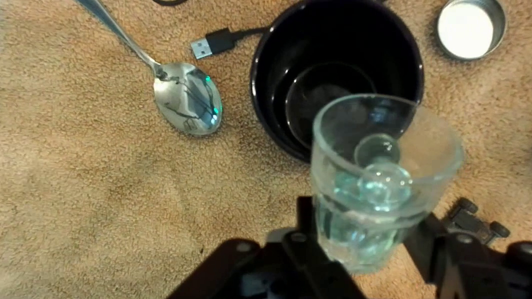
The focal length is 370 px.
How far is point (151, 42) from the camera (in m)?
0.273
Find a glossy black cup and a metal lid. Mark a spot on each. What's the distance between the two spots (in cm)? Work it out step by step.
Glossy black cup: pixel (338, 45), depth ~ 22.2 cm
Metal lid: pixel (471, 30), depth ~ 24.8 cm
Gap in the image plane ~ 9.5 cm
Depth gap = 24.8 - 22.2 = 2.6 cm
Distance = sqrt(gap in the image plane**2 + depth gap**2) = sqrt(9.5**2 + 2.6**2) = 9.8 cm
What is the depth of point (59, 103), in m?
0.285
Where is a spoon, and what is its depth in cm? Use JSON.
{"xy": [187, 100], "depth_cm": 25.0}
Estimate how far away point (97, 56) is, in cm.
27.7
